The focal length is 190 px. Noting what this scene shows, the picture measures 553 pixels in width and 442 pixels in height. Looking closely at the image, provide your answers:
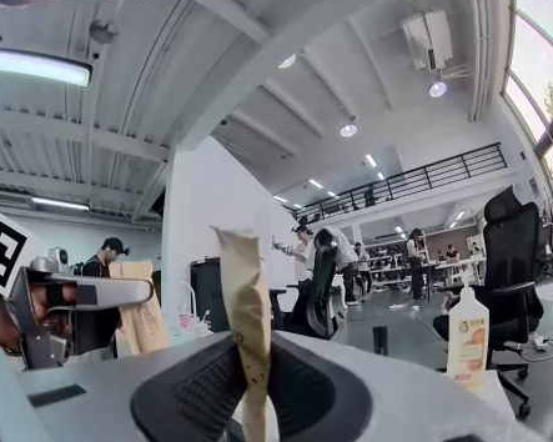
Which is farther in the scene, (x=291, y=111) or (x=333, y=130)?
(x=333, y=130)

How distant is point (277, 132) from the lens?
6530 mm

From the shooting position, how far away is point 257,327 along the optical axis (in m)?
0.082

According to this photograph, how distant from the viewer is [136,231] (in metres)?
3.944

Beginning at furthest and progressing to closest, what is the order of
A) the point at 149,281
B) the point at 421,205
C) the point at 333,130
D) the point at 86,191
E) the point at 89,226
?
the point at 333,130, the point at 421,205, the point at 89,226, the point at 86,191, the point at 149,281

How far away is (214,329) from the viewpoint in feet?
4.624

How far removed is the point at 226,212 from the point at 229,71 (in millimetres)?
2261

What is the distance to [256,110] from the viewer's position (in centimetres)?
554.9

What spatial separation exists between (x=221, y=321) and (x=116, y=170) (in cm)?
295.6

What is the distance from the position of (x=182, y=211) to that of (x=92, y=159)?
2043 millimetres

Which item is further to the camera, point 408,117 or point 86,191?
point 408,117

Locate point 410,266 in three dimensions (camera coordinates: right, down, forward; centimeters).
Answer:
(288.3, 91.3, 357.1)

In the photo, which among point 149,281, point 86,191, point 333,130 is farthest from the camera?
point 333,130

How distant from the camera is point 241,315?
8.4 cm

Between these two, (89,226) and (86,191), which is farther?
(89,226)

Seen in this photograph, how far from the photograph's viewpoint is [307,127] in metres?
6.449

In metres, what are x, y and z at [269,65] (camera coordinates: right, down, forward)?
(-0.030, -1.202, 1.247)

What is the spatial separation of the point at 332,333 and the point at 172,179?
6.713 ft

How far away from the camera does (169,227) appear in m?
1.652

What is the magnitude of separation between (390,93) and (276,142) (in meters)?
3.969

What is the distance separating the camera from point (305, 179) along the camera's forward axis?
7405 millimetres

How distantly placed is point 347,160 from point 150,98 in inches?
244.88

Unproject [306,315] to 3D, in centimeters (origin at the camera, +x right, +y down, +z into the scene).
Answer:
(21.3, 63.2, 117.7)
